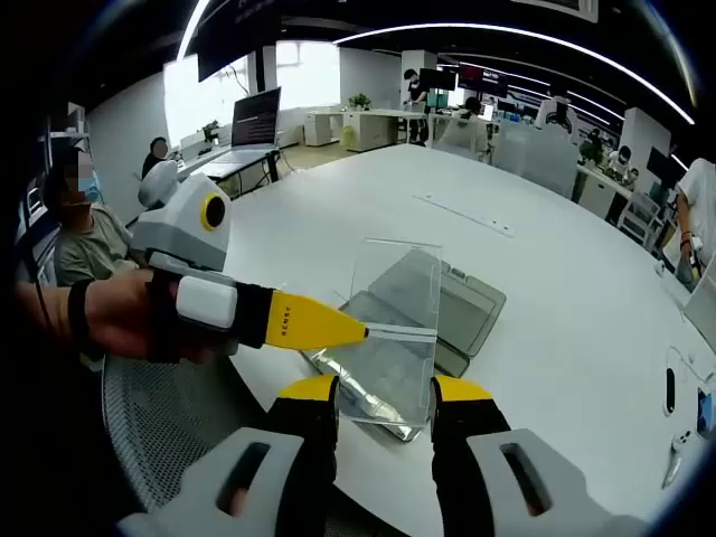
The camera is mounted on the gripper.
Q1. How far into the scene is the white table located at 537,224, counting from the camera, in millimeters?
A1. Roughly 558 mm.

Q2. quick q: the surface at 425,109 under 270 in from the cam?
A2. Yes.

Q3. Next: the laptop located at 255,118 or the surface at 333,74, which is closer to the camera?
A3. The laptop located at 255,118.

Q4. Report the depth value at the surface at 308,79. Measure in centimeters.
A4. Roughly 341.4 cm.

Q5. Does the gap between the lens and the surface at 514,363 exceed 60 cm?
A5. No.

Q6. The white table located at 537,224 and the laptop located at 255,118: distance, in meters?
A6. Roughly 1.058 m.

